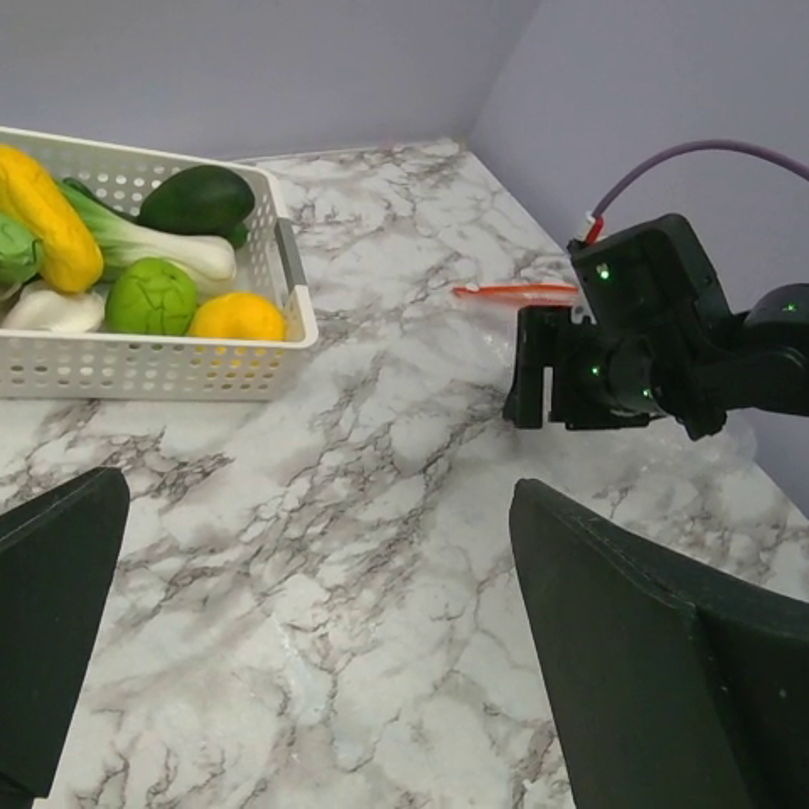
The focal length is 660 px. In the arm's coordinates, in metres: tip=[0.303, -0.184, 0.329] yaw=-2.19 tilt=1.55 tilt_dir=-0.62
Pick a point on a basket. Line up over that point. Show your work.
Basket: at (167, 364)
Going straight down, the gripper lands at: (146, 763)
Gap right in the image ≈ -0.036 m (measured parallel to the ground, though from here the point appears right of the landing spot)
Gap up in the image ≈ 0.245 m
Image right, in the arm's axes = (cos(yaw), sin(yaw)) = (cos(-2.19), sin(-2.19)) = (-0.580, -0.814)
Image up, in the arm's axes = (-sin(yaw), cos(yaw)) = (0.814, -0.580)
Move = gap right * image right + gap up * image up = -0.036 * (-0.580, -0.814) + 0.245 * (0.814, -0.580) = (0.220, -0.113) m
Goal = tip + move = (0.303, -0.184) + (0.220, -0.113) = (0.523, -0.297) m
Length of the move = sqrt(0.220^2 + (-0.113)^2) = 0.247 m
Lined up already (within 0.02 m)? 0.247 >= 0.02, so no
